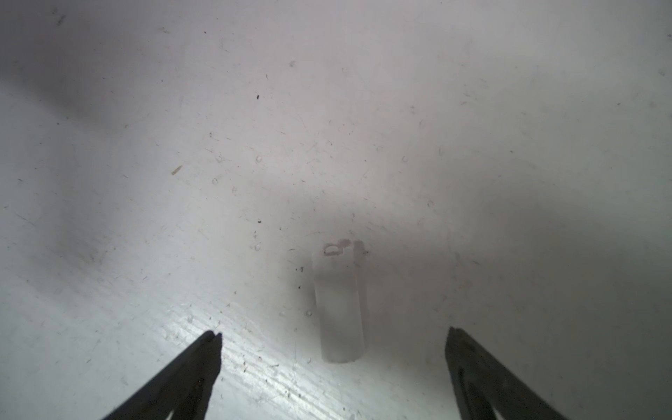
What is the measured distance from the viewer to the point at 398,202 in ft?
0.496

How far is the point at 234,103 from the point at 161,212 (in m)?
0.085

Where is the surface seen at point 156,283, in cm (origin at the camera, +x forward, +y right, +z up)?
(14.8, -11.2, -4.6)

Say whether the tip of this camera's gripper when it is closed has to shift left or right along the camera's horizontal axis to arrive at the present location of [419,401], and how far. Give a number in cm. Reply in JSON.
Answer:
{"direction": "right", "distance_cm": 4.9}

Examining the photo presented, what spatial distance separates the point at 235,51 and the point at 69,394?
9.05 inches

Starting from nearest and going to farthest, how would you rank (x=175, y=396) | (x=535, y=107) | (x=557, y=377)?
1. (x=175, y=396)
2. (x=557, y=377)
3. (x=535, y=107)

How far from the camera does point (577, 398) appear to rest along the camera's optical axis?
5.12 inches

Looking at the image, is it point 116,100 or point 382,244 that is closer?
point 382,244

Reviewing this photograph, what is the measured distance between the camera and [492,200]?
15.0 cm

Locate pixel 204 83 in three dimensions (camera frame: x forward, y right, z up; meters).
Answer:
(0.170, -0.094, 0.083)

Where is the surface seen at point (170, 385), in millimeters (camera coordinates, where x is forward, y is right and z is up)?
(66, -47, -47)

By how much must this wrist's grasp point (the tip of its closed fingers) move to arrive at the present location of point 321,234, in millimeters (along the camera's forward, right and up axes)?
(55, -8, 34)

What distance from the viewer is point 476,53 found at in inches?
6.58

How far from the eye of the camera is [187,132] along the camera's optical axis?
164mm

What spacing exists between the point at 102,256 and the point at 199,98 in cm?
11.6

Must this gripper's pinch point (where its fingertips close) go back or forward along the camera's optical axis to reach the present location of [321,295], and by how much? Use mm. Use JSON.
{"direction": "forward", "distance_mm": 49}

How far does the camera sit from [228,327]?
14.3cm

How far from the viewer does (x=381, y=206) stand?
0.496 feet

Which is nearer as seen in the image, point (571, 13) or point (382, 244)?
point (382, 244)

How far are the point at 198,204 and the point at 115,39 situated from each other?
143 millimetres

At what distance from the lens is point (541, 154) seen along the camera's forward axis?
0.503ft

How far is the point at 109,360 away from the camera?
14.2 cm

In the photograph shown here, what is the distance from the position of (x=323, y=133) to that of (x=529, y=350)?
17.4cm

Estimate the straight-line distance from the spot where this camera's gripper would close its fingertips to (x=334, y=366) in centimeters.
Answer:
5.7

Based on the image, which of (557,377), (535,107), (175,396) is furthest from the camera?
(535,107)

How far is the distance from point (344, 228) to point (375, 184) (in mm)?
34
